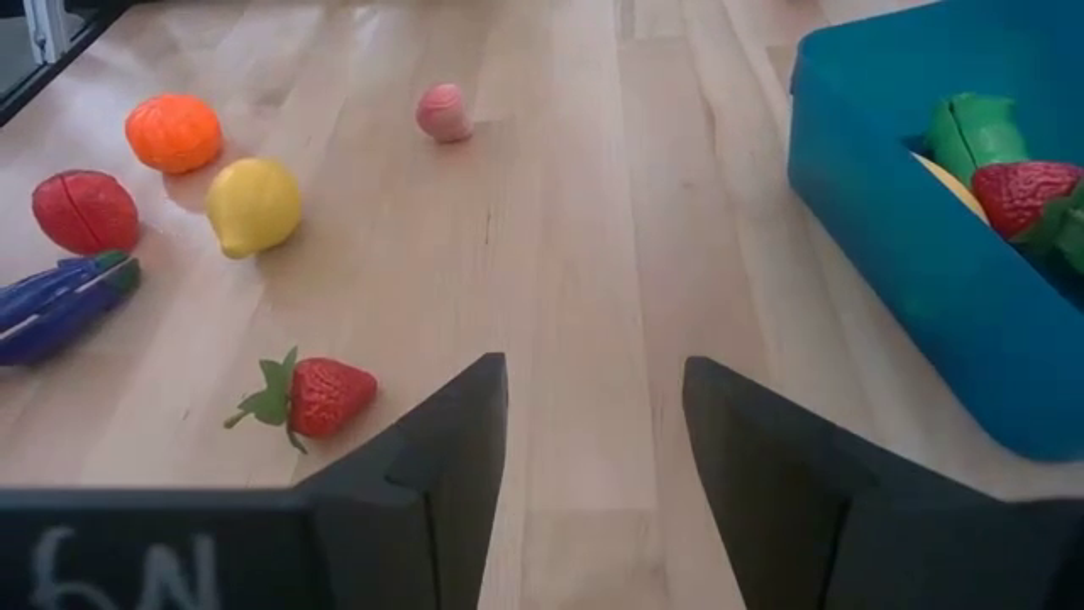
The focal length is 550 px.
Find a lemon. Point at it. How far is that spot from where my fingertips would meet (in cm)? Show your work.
Where the fingertips would meet: at (594, 395), depth ~ 10.9 cm
Lemon: at (254, 195), depth ~ 27.4 cm
Ahead = object depth - fingertip depth = 27.4 - 10.9 = 16.5 cm
Right of the fingertips ~ -15.3 cm
Down from the fingertips ~ -7.1 cm
Total distance = sqrt(ahead**2 + right**2 + down**2) = sqrt(16.5**2 + (-15.3)**2 + (-7.1)**2) = 23.6 cm
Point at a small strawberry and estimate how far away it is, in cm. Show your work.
Pixel: (317, 392)
Edge pixels: (290, 440), (316, 358)
Size in the image = sqrt((316 - 290)**2 + (440 - 358)**2) = 86 px
True size ~ 3.5 cm
Depth = focal length * true size / size in the image = 550 * 3.5 / 86 = 22.4 cm
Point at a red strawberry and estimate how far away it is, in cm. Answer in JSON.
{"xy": [1013, 187], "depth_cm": 20.3}
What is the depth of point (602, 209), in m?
0.29
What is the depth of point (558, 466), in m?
0.20
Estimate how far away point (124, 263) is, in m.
0.28
